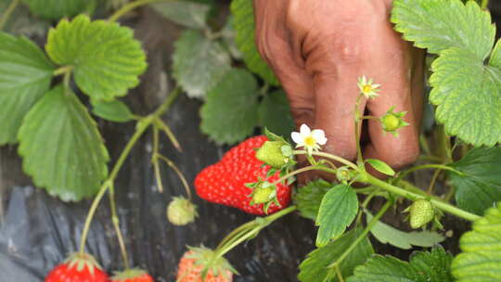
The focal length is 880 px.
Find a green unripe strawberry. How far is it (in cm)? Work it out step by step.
Location: (272, 154)
Edge pixels: (259, 148), (288, 159)
Size in pixels = √((288 - 259)² + (159 - 148)²) = 31 px
Physical size ≈ 1.1 cm
Depth = focal length × physical size / size in pixels = 880 × 1.1 / 31 = 31.2 cm
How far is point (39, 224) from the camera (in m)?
0.44
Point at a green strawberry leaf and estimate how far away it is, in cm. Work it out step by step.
Location: (63, 147)
Edge pixels: (45, 94), (80, 199)
Size in pixels = √((80 - 45)² + (199 - 94)²) = 111 px
Physical size ≈ 5.6 cm
Depth = focal length × physical size / size in pixels = 880 × 5.6 / 111 = 44.4 cm
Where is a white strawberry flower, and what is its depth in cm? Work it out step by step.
Location: (309, 138)
Edge pixels: (290, 134), (326, 141)
Size in pixels = √((326 - 290)² + (141 - 134)²) = 37 px
Physical size ≈ 1.3 cm
Depth = focal length × physical size / size in pixels = 880 × 1.3 / 37 = 30.9 cm
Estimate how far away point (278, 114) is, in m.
0.46
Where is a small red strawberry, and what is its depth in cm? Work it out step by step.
Location: (237, 176)
Edge pixels: (197, 175), (289, 187)
Size in pixels = √((289 - 197)² + (187 - 175)²) = 93 px
Physical size ≈ 4.1 cm
Depth = focal length × physical size / size in pixels = 880 × 4.1 / 93 = 38.8 cm
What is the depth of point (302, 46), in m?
0.37
